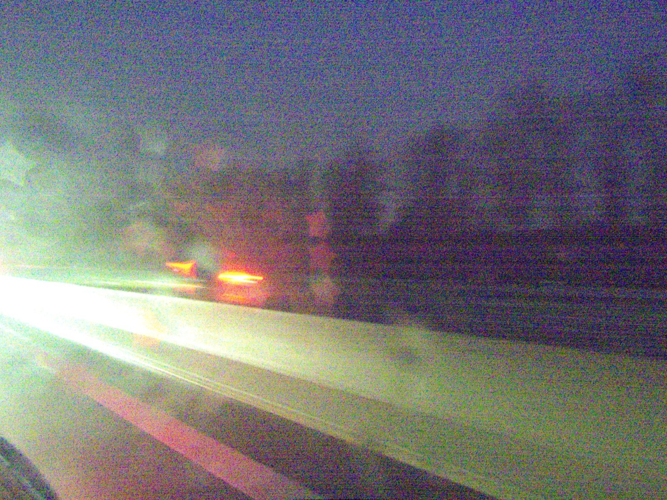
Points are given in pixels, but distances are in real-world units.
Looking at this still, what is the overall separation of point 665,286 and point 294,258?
38.1 metres

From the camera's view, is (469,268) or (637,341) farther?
(469,268)

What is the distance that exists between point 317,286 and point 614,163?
27811 mm

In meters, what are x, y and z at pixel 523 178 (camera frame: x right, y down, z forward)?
(16.57, -6.06, 35.89)

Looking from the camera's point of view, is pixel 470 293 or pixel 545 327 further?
pixel 470 293

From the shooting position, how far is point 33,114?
119cm

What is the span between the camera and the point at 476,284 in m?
30.1

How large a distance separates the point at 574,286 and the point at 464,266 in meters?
10.8

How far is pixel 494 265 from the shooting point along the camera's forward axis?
34.5 meters

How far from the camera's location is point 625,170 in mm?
33011

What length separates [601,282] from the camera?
90.7ft

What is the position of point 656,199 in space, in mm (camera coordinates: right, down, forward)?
(22830, -3432, 28887)

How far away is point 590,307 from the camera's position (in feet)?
82.4

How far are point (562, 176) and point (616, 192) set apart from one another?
24.0 feet

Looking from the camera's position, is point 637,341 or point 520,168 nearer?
point 637,341

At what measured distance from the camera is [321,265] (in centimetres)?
4829

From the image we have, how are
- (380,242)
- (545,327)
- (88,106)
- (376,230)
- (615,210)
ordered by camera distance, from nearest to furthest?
1. (88,106)
2. (545,327)
3. (615,210)
4. (380,242)
5. (376,230)

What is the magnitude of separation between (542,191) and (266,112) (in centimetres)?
4293

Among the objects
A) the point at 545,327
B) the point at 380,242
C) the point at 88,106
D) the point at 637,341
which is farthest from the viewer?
the point at 380,242

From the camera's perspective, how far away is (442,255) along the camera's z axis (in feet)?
128

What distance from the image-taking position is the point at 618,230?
102 ft

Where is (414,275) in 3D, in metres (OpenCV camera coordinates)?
(7.49, 2.27, 37.99)

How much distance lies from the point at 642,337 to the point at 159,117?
13.4 meters
